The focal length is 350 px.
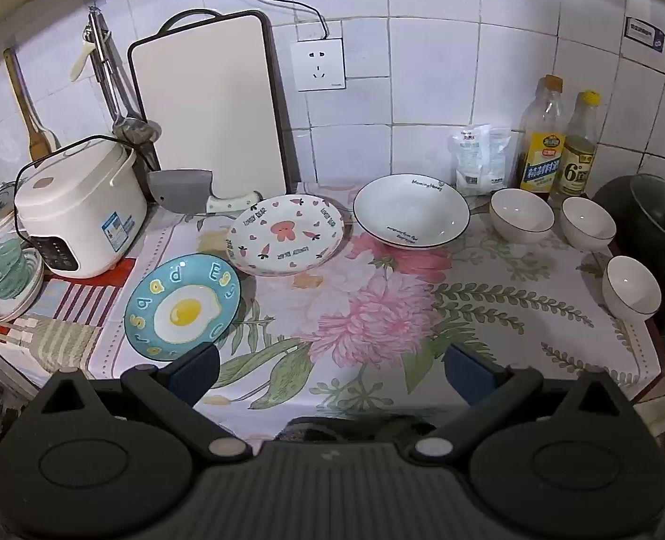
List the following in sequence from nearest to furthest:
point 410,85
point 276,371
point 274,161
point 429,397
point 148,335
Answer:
point 429,397 → point 276,371 → point 148,335 → point 410,85 → point 274,161

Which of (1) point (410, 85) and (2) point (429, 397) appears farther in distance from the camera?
(1) point (410, 85)

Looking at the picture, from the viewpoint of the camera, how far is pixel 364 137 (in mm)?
627

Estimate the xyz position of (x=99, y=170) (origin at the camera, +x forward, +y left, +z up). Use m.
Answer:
(0.502, 0.409, 0.173)

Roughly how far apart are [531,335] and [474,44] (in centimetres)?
47.0

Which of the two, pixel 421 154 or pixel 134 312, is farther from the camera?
pixel 421 154

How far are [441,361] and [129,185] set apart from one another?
0.633 meters

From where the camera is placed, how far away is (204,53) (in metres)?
0.489

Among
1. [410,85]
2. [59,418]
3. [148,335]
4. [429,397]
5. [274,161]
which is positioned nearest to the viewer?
[59,418]

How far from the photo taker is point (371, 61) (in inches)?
20.23

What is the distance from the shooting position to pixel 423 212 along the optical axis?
2.049 ft

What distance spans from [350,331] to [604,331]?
1.304ft

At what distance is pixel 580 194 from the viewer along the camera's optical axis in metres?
0.630

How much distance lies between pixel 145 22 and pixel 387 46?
439mm

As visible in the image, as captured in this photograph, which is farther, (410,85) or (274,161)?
(274,161)

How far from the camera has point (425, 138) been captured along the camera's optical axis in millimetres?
616

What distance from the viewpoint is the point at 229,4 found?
44.1 cm

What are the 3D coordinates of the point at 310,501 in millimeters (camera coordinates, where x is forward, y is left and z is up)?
(47, 3, -37)

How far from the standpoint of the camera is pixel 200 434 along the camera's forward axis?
0.209 feet

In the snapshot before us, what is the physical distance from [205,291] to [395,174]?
41.2 cm

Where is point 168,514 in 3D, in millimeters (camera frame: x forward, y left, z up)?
(41, 25, -38)

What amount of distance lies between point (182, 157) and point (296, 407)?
51.4 cm

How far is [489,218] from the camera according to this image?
59.7cm
